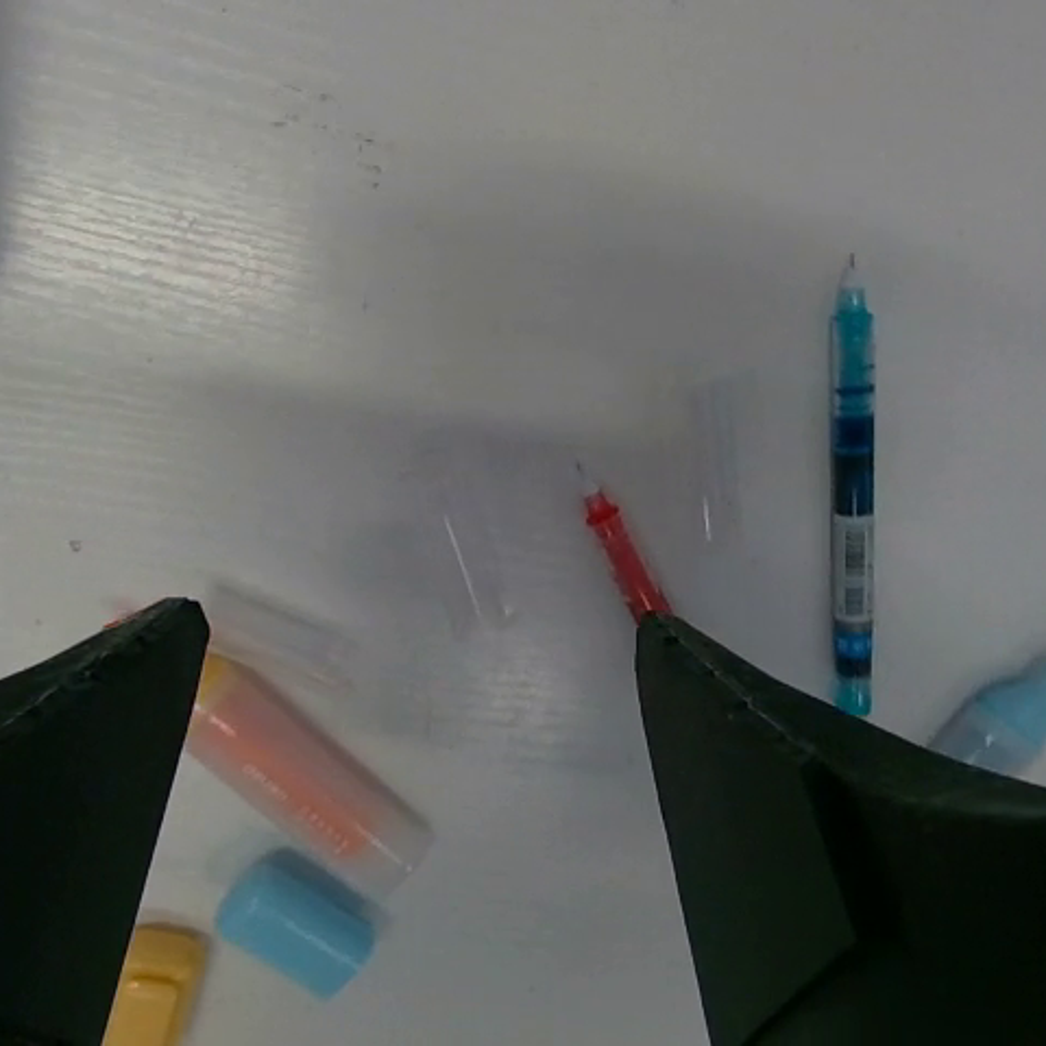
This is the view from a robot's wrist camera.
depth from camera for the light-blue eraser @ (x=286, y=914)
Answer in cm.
22.6 centimeters
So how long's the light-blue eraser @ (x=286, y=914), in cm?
4.2 centimeters
